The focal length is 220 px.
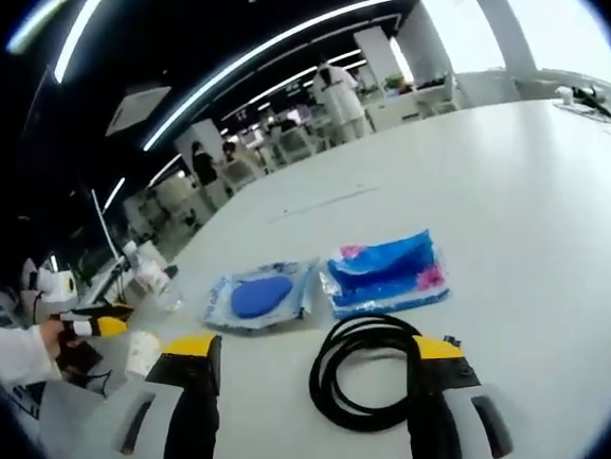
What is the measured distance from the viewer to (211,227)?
83.9 centimetres

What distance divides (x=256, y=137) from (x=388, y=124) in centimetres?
205.8

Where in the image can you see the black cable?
(367, 371)

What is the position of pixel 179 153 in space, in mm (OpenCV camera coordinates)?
(-2935, -1783, 4413)

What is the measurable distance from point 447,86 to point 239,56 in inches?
128.98

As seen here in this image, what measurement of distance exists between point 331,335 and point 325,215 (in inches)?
11.38

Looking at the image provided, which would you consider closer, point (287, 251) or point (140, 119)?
point (287, 251)

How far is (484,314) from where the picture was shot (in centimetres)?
14.5

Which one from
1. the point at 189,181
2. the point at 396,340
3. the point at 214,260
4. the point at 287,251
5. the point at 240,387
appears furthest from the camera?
the point at 189,181

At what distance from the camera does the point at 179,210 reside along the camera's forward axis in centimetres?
417.2

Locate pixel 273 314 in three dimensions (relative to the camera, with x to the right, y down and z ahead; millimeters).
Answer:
(-41, 108, 271)

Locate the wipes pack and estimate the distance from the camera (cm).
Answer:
(382, 272), 23.3 cm

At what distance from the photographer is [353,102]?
2283mm

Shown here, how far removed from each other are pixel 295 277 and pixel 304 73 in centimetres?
560.0

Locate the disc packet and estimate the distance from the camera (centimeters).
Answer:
(259, 296), 30.8 centimeters

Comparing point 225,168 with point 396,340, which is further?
point 225,168

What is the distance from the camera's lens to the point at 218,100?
4.46 metres

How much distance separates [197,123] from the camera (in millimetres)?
4355

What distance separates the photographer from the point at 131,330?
0.43m

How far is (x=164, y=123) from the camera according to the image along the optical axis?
136.77 inches
